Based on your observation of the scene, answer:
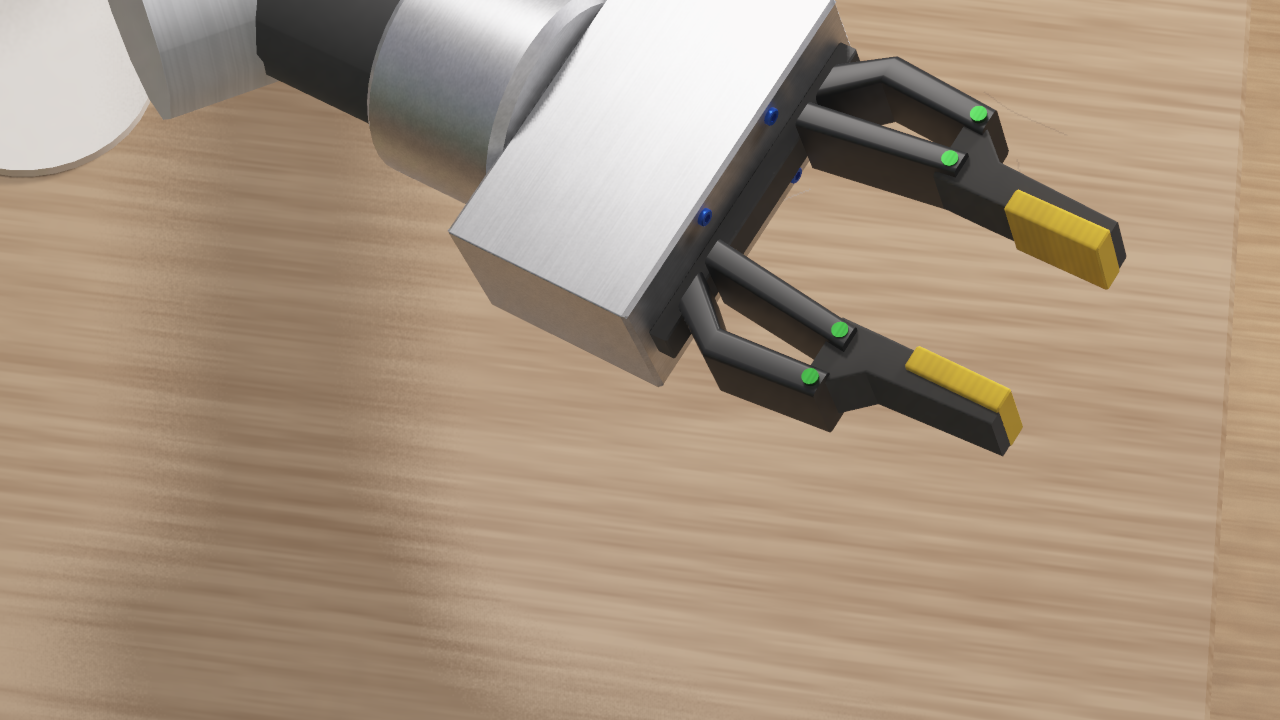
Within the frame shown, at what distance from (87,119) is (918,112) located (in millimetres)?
443

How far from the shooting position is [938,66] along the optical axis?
4.353ft

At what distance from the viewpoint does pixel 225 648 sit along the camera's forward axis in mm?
1191

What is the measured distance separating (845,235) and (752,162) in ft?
1.08

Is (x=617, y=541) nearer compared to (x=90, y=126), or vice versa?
(x=617, y=541)

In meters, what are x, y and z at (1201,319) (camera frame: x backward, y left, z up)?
(-1.267, -0.200, 0.014)

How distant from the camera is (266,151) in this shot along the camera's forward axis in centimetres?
130.2

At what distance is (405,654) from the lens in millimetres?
1191

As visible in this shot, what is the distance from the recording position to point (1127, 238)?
1286mm

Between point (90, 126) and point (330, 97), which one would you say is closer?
point (330, 97)

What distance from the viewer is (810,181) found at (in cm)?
129.8

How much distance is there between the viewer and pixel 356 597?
1.20 metres

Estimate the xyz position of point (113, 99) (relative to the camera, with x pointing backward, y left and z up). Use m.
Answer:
(-1.309, 0.194, 0.096)

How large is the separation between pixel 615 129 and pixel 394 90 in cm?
6.5

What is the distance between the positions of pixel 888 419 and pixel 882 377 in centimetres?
32.3

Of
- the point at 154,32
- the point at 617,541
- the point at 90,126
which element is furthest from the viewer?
the point at 90,126

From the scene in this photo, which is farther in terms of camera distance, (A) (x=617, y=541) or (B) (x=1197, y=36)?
(B) (x=1197, y=36)

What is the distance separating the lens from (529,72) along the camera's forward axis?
961 mm

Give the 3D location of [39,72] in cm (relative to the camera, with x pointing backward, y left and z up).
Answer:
(-131.5, 22.2, 10.7)

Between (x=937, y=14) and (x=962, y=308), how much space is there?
133 mm

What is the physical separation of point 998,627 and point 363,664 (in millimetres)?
214

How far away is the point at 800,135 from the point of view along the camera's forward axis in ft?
3.16

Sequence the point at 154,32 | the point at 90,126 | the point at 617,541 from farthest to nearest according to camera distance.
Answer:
1. the point at 90,126
2. the point at 617,541
3. the point at 154,32
